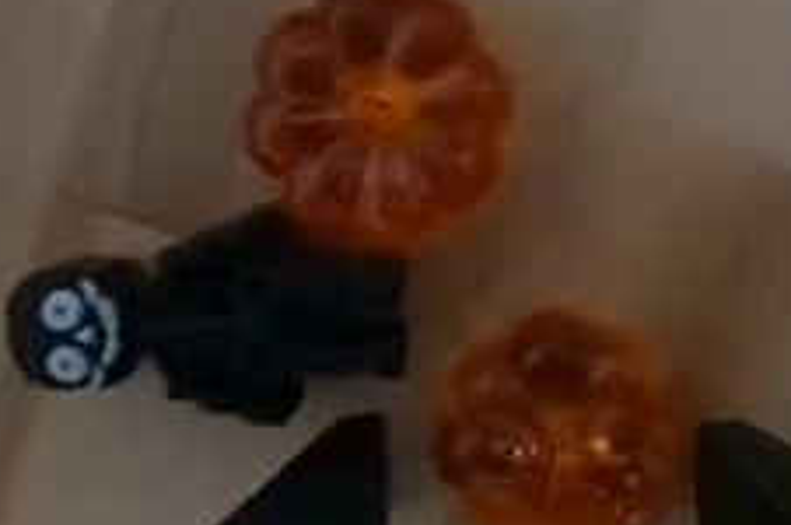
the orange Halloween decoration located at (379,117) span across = 2.1 cm
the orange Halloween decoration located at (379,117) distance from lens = 9.8 cm
